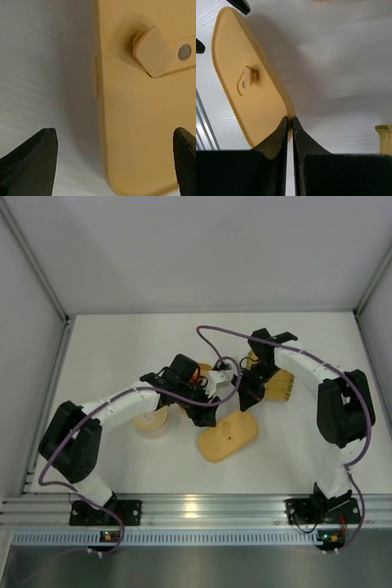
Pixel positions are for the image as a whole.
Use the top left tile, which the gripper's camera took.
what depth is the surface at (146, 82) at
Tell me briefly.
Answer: 19.1 cm or so.
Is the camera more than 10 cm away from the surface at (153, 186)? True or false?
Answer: True
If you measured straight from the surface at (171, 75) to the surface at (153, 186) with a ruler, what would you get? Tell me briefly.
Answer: approx 7.5 cm
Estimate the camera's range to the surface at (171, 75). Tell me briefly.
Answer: Looks like 19.8 cm.
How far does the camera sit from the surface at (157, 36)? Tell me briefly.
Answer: Approximately 17.7 cm.
